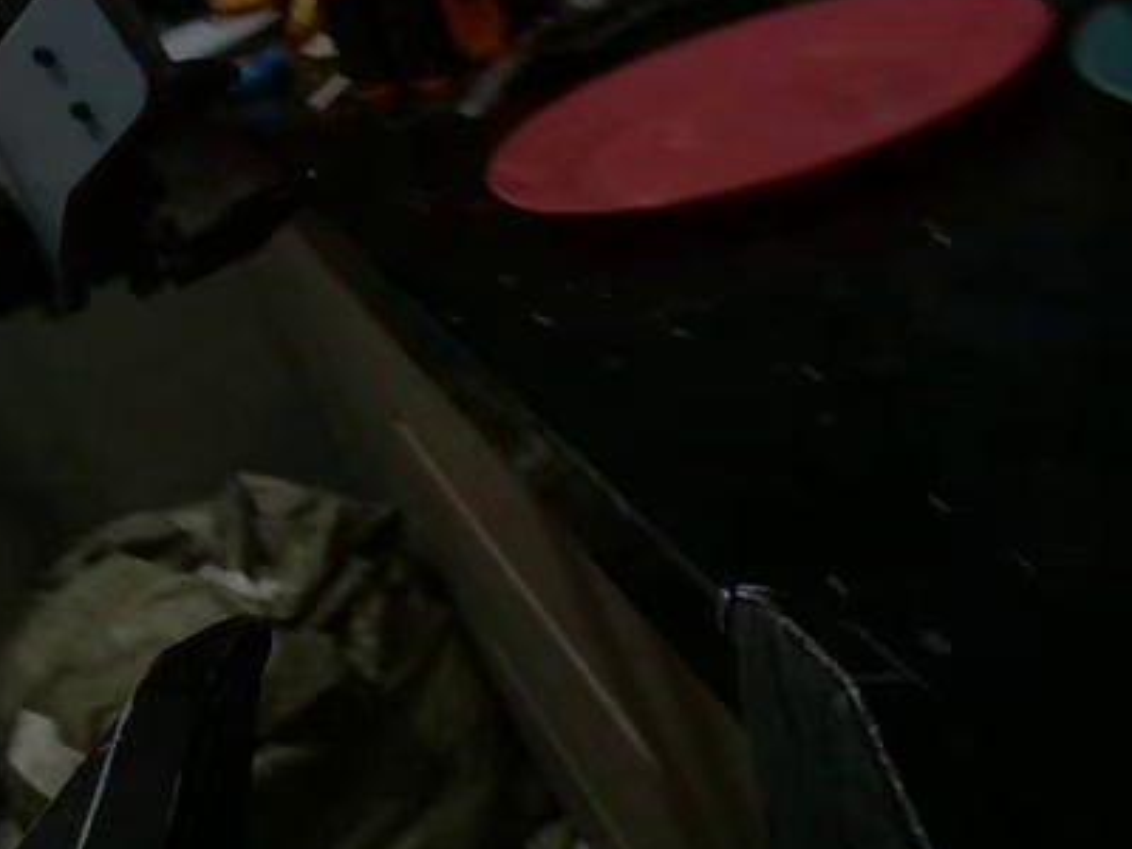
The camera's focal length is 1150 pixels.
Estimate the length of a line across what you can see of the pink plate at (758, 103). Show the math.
Real span ≈ 21.5 cm
Edge pixels: (493, 192), (1046, 7)
Span in the image = sqrt((1046 - 493)^2 + (192 - 7)^2) = 583 px
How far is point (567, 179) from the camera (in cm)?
48.3
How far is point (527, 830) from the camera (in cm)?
99.1
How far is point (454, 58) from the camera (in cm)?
73.3
